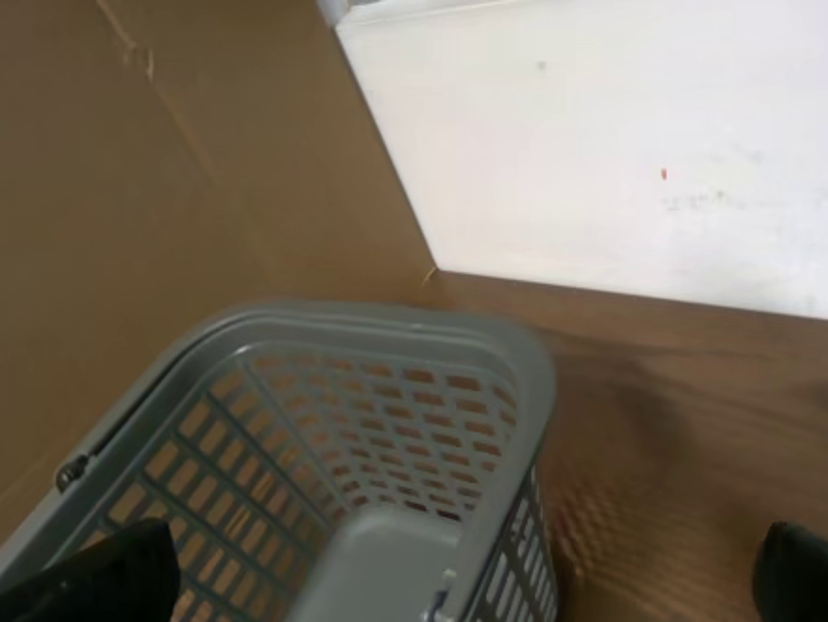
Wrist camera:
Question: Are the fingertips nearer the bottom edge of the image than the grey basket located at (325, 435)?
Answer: yes

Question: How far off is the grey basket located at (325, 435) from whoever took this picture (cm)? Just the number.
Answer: 52.4

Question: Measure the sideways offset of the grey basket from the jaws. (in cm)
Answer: left by 11.6

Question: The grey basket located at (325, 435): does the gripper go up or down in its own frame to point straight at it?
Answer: down

